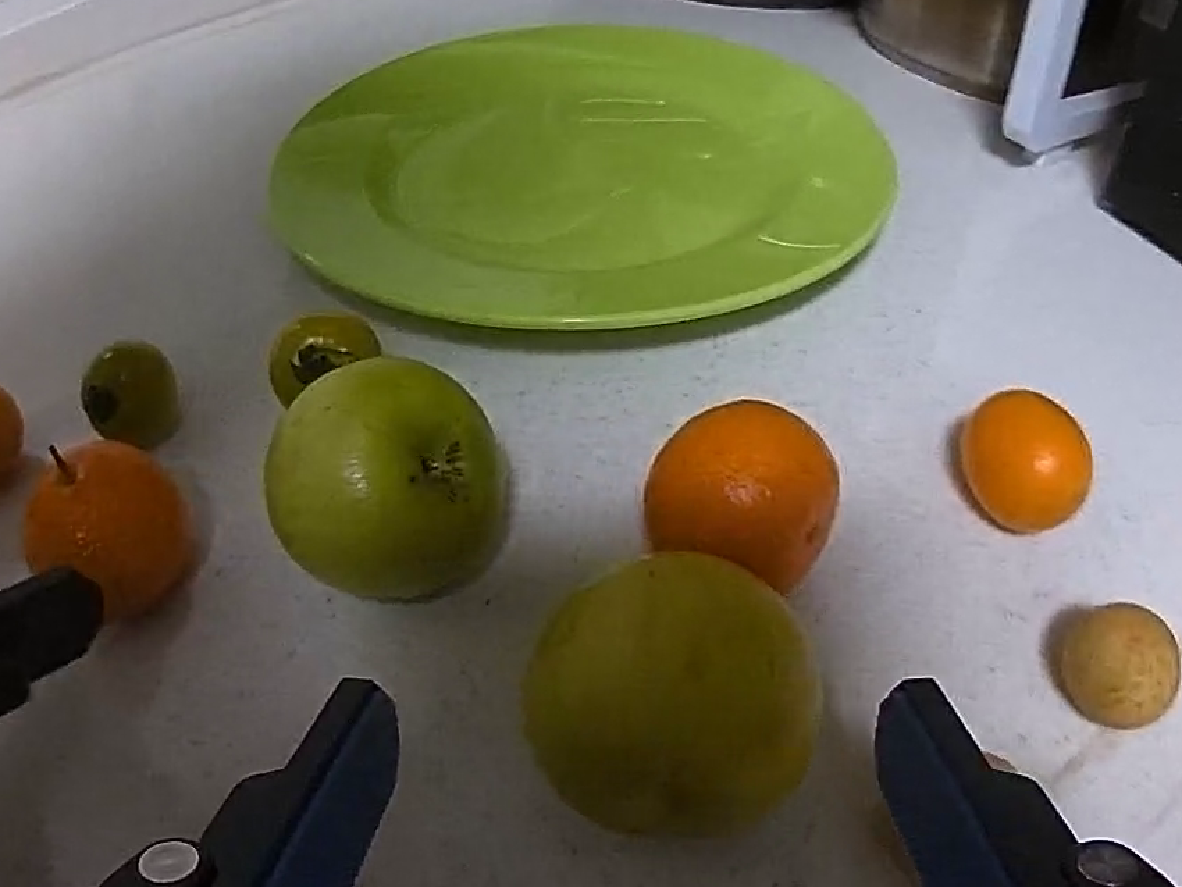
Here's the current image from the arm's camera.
Query: Which is narrower in reality: the yellow-green round fruit at (1114, 652) or the green fruit at (675, 677)?
Result: The yellow-green round fruit
Query: To reach the green fruit at (675, 677), does the yellow-green round fruit at (1114, 652) need to go left or right, judging by the image?
Result: Left
Query: So if the green fruit at (675, 677) were to go to where the green plate at (527, 175) is, what's that move in the camera's left/right, up/down and forward/back? Roughly is fine.
Result: Left: 4 cm; up: 13 cm; forward: 17 cm
Query: Seen from the camera, does the yellow-green round fruit at (1114, 652) have to move closer or farther to get over to the green plate at (527, 175)?
Result: Farther
Query: The yellow-green round fruit at (1114, 652) doesn't move. Which direction in the frame, up or down, does the green plate at (527, 175) have to travel to reach it?
Result: Down
